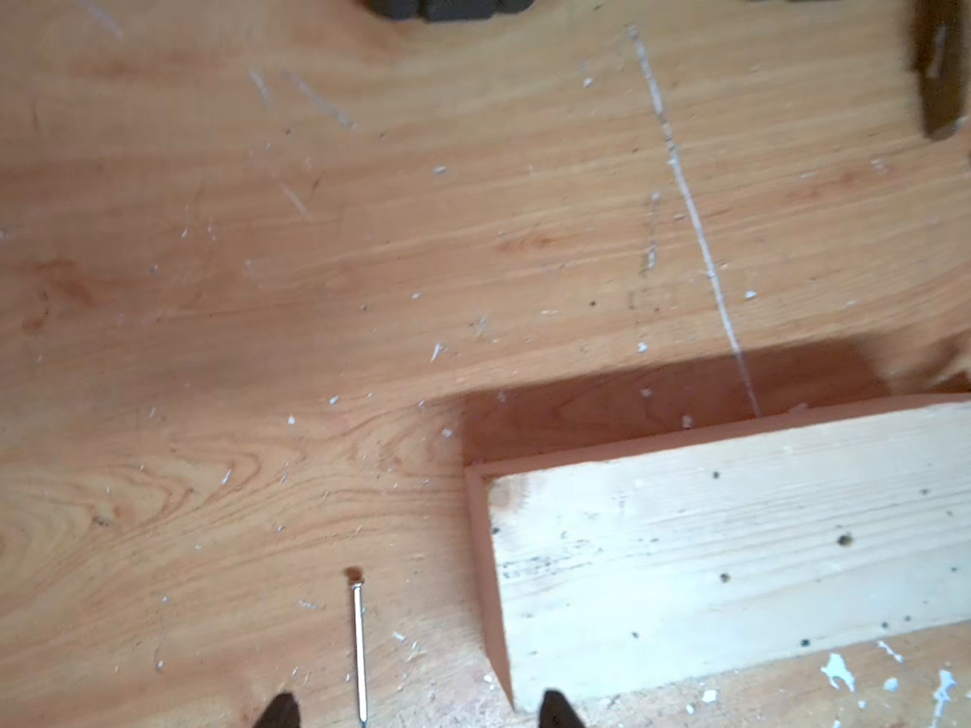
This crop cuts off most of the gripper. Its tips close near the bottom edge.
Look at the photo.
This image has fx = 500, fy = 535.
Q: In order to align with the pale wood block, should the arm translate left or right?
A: right
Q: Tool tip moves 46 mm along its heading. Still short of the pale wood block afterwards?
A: yes
